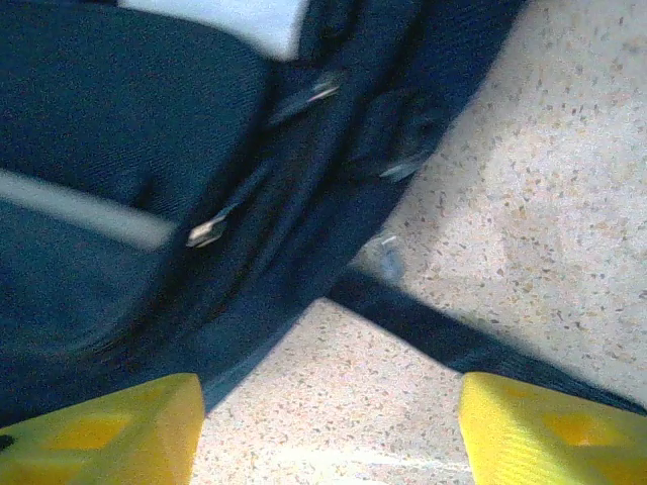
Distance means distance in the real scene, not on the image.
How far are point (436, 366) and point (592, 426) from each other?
140 mm

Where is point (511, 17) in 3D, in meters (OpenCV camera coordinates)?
(0.081, -0.100, 0.171)

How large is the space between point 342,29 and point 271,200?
74mm

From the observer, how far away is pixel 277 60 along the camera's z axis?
165 millimetres

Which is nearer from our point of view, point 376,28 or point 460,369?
point 376,28

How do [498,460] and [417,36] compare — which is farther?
[417,36]

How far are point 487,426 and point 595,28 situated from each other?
7.14 inches

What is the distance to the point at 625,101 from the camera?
0.167 metres

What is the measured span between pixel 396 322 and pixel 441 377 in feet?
0.117

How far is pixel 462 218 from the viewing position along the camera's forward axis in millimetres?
198

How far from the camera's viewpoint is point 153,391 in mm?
80

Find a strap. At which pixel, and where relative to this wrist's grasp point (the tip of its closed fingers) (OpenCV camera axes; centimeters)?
[444,337], offset (5.9, 1.2, 10.8)

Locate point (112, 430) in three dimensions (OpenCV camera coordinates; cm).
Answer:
(-3.8, 3.3, 7.1)

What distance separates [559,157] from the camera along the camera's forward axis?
0.585 ft

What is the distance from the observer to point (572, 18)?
174 millimetres

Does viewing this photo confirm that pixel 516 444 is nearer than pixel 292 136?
Yes

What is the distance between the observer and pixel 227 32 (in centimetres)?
16.7

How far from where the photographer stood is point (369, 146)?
0.163 meters
